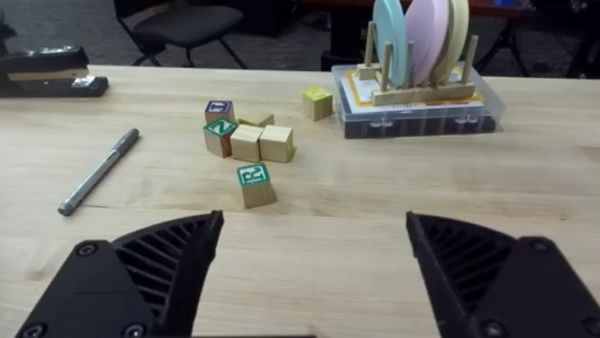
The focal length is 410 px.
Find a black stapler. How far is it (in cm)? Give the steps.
Position in the image: (46, 71)
Opposite edges: (36, 51), (37, 96)
Size in pixels = sqrt((37 - 36)^2 + (96 - 51)^2) = 45 px
Real size ≈ 6.3 cm
Distance from the camera = focal length * real size / size in pixels = 410 * 6.3 / 45 = 57.4 cm
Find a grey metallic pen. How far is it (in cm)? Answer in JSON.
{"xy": [123, 144], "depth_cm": 47.7}
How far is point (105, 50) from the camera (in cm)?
282.4
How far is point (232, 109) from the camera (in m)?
0.508
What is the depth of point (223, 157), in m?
0.470
